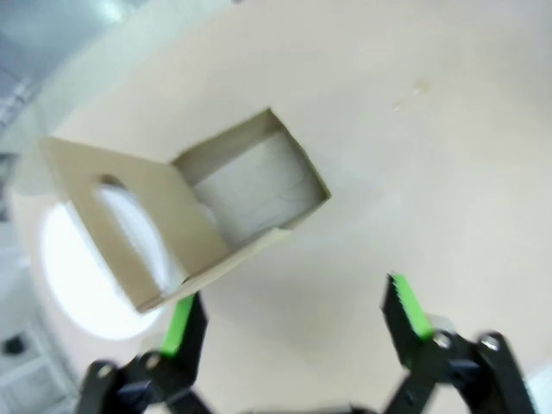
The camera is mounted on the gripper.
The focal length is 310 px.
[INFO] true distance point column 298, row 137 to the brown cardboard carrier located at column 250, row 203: 8.5 centimeters.
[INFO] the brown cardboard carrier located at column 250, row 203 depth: 32.5 centimeters.
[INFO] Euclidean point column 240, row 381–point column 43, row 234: 34.0 centimeters.
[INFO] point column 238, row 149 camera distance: 31.6 centimeters.
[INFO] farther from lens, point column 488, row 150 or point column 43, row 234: Point column 43, row 234.
